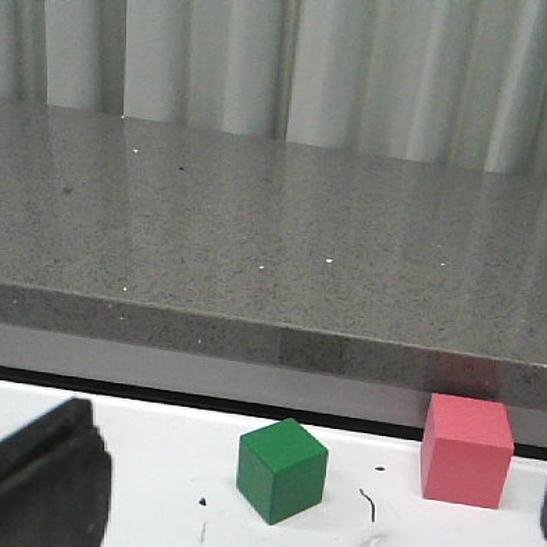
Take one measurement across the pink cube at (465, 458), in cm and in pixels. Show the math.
Physical span ≈ 8.3 cm
Opposite edges: (459, 503), (474, 398)
Apparent span = sqrt((474 - 459)^2 + (503 - 398)^2) = 106 px
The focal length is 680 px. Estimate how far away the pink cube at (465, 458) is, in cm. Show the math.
Distance from the camera = focal length * physical span / apparent span = 680 * 8.3 / 106 = 53.2 cm
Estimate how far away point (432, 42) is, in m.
1.048
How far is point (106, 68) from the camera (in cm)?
114.6
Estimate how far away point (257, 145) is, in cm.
108.0
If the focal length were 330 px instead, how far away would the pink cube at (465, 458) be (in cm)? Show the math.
Distance from the camera = focal length * physical span / apparent span = 330 * 8.3 / 106 = 25.8 cm
